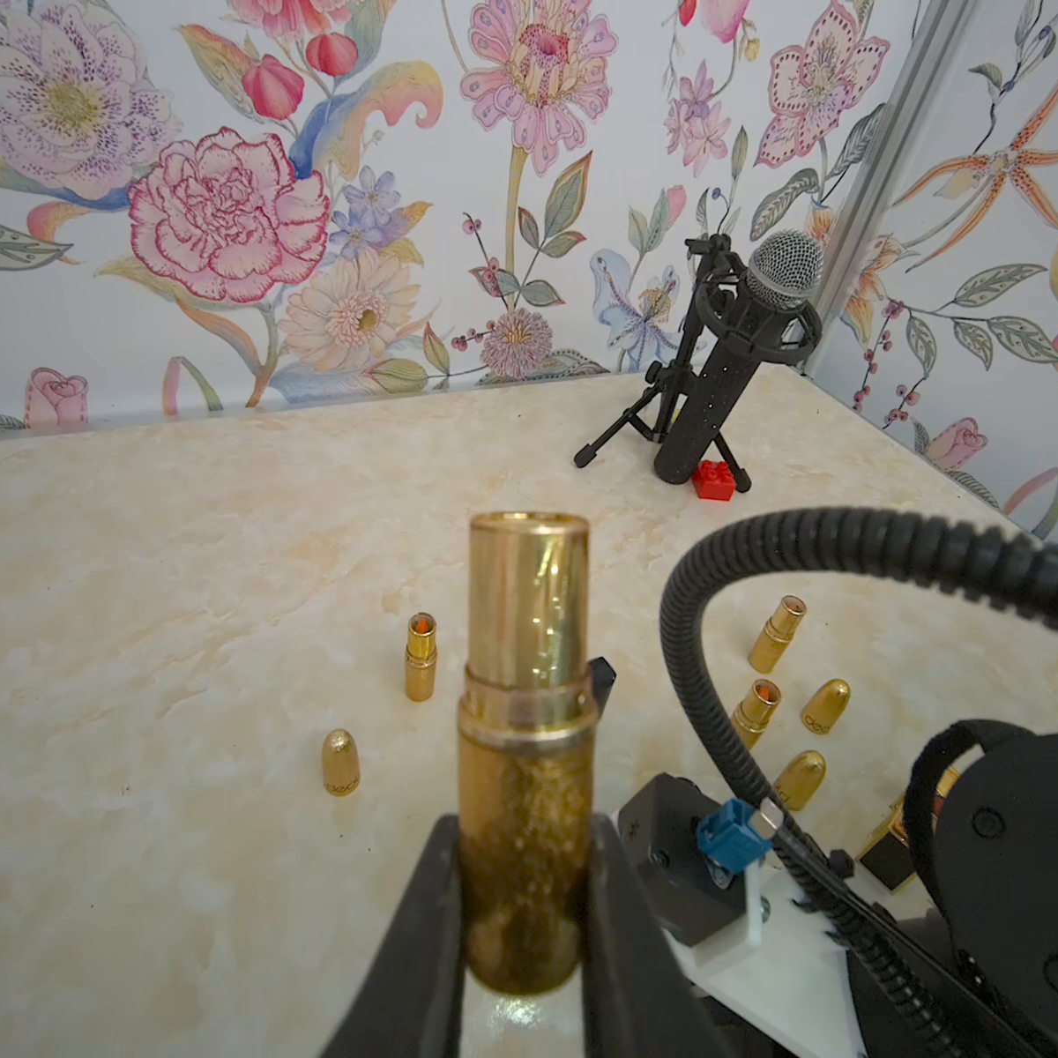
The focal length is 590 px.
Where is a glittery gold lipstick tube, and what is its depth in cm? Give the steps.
Pixel: (525, 707)
Endpoints: (528, 514), (528, 994)
Span in the image = 994 − 514 = 480 px
Real span ≈ 6.1 cm
Distance from the camera = focal length × real span ÷ span in the image = 590 × 6.1 ÷ 480 = 7.5 cm
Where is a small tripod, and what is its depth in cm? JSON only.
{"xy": [672, 376], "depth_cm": 56.5}
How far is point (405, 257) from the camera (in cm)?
58.7
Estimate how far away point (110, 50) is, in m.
0.416
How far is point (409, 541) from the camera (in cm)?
47.3
